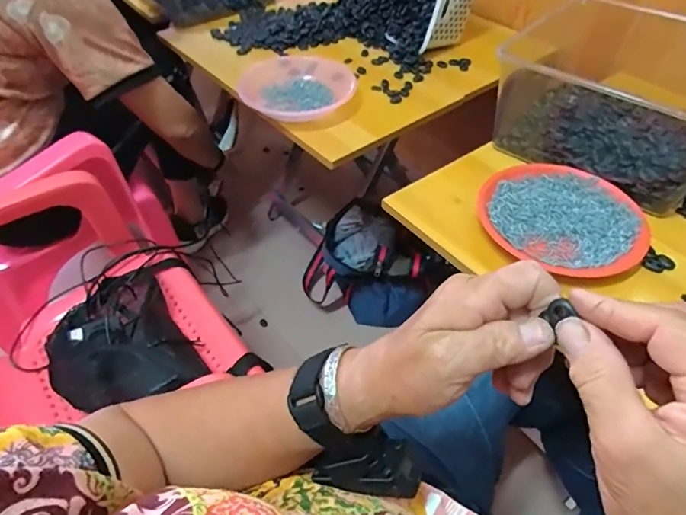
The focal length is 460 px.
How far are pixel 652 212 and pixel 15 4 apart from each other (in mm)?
871

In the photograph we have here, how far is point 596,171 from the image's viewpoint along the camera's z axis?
0.615 metres

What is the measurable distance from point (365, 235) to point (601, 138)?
1.662 ft

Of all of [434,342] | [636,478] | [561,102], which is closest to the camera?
[636,478]

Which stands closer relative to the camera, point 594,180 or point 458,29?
point 594,180

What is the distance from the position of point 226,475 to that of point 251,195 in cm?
160.7

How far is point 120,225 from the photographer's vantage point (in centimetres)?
83.8

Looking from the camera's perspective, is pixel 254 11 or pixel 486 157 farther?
pixel 254 11

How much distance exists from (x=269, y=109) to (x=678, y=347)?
678mm

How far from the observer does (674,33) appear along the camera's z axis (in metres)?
0.743

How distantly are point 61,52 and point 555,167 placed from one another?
0.715 m

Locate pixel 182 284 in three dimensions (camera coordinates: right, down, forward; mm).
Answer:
(-265, 45, 766)

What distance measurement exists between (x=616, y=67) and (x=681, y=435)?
0.896 meters

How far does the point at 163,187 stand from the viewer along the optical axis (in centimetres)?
115.0

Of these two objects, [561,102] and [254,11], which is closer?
[561,102]

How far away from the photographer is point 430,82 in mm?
848

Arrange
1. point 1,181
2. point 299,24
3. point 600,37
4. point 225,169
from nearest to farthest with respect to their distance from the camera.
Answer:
1. point 1,181
2. point 600,37
3. point 299,24
4. point 225,169

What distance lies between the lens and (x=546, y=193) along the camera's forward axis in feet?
1.977

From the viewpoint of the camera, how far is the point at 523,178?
61.8 centimetres

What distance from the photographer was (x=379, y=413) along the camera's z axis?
0.266 metres

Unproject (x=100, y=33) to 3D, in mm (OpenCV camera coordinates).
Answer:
(-356, -329, 681)

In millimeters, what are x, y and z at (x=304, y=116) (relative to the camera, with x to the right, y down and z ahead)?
(-61, -225, 737)

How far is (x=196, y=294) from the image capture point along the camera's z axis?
763 millimetres
